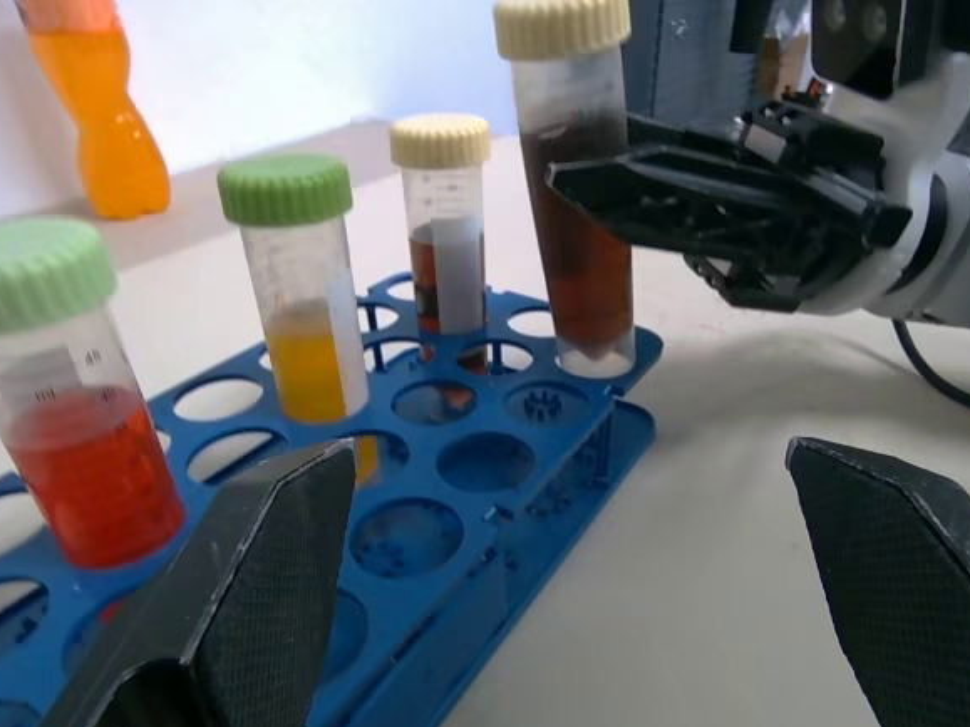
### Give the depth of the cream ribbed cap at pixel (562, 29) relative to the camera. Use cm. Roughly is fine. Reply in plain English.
The cream ribbed cap at pixel (562, 29) is at a depth of 18 centimeters.

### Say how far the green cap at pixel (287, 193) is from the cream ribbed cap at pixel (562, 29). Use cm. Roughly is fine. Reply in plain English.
In the real scene, the green cap at pixel (287, 193) and the cream ribbed cap at pixel (562, 29) are separated by 9 centimeters, point to point.

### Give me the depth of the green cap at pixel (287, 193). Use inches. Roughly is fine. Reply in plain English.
The range from the camera to the green cap at pixel (287, 193) is 7 inches.

